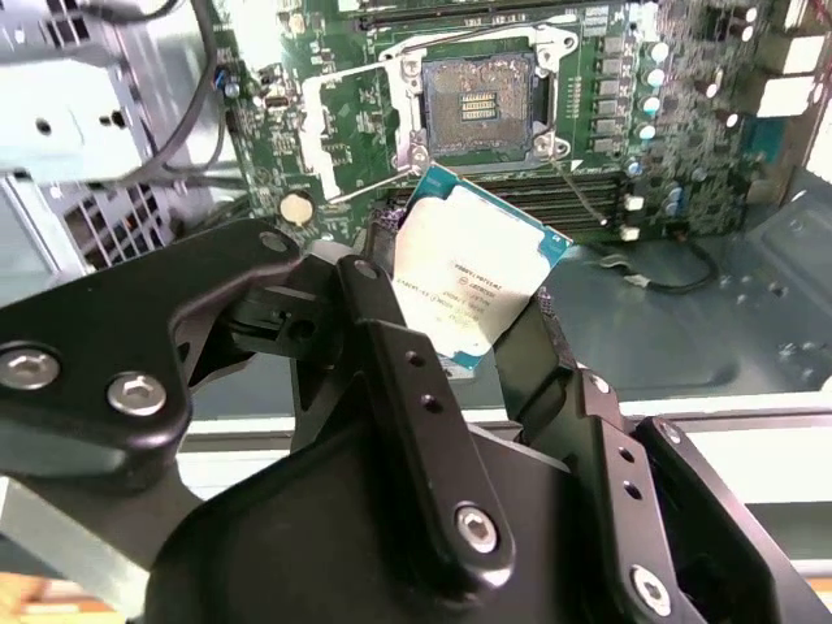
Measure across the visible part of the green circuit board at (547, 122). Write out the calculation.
Real size ≈ 29.0 cm
Edges: (230, 122), (748, 122)
Apparent size = 748 - 230 = 518 px
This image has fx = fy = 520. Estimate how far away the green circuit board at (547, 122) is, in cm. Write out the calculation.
Distance from the camera = focal length · real size / apparent size = 520 · 29.0 / 518 = 29.1 cm
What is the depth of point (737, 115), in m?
0.278
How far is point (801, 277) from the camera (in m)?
0.234
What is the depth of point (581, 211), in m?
0.315
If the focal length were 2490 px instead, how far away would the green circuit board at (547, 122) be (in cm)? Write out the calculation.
Distance from the camera = focal length · real size / apparent size = 2490 · 29.0 / 518 = 139.4 cm
